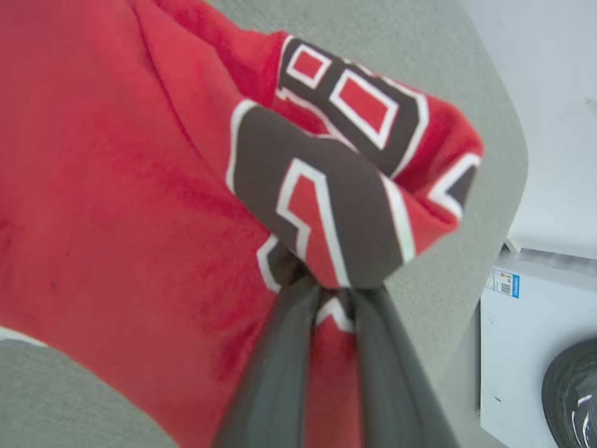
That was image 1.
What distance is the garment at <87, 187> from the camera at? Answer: The camera is 0.141 meters from the garment at <87, 187>.
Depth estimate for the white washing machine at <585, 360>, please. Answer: 0.671 meters or so.
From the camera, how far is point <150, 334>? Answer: Somewhere near 0.146 meters.
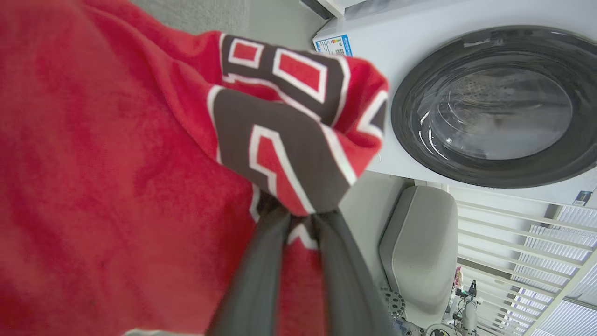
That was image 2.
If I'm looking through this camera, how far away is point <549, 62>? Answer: Somewhere near 0.387 meters.
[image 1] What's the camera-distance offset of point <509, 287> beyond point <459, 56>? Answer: It's 0.570 meters deeper.
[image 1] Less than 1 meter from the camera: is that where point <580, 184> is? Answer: yep
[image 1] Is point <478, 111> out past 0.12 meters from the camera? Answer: yep
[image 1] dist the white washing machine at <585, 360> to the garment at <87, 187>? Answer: Roughly 1.028 meters.
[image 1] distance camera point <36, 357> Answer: About 0.158 meters.
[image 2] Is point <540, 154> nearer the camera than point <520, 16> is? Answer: nope
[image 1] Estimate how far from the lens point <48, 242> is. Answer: Roughly 0.138 meters from the viewpoint.
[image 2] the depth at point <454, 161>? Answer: About 0.658 meters.
